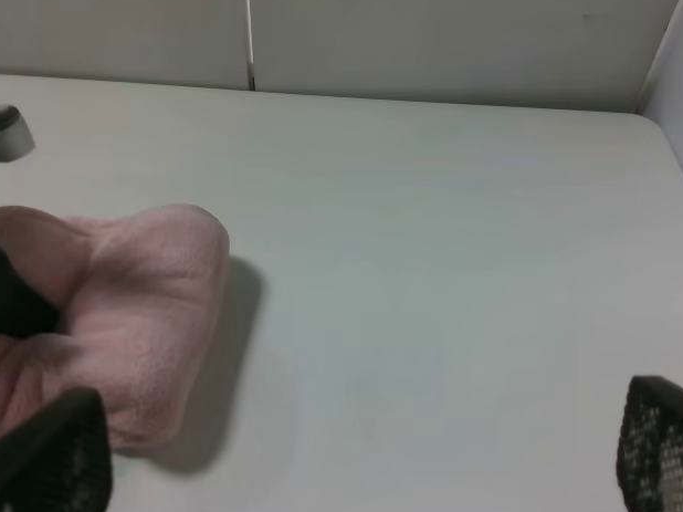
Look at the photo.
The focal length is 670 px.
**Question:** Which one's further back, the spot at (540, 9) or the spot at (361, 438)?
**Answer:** The spot at (540, 9)

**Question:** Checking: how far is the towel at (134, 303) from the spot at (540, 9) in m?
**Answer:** 0.524 meters

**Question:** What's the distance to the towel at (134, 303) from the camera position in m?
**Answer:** 0.419 meters

